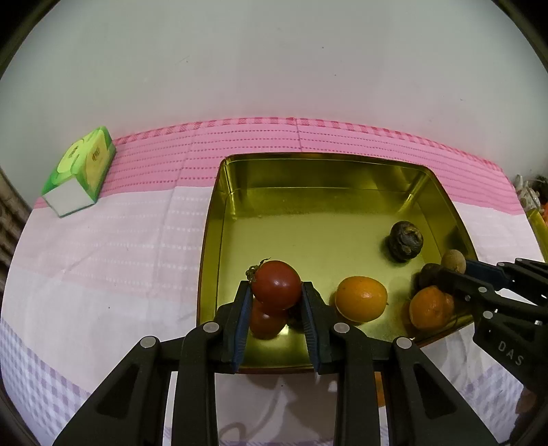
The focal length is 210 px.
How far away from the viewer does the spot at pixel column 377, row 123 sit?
Relative to the camera, the spot at pixel column 377, row 123 sits at a depth of 30.5 cm.
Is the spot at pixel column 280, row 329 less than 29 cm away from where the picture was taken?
Yes.
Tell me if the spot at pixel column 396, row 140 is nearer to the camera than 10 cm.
No.
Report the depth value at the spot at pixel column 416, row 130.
In this image, the depth of the spot at pixel column 416, row 130 is roughly 30.1 cm.
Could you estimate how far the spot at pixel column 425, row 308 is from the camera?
The range from the camera to the spot at pixel column 425, row 308 is 12.5 cm.
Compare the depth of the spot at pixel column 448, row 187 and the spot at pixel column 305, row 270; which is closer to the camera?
Comparing the spot at pixel column 448, row 187 and the spot at pixel column 305, row 270, the smaller distance from the camera belongs to the spot at pixel column 305, row 270.
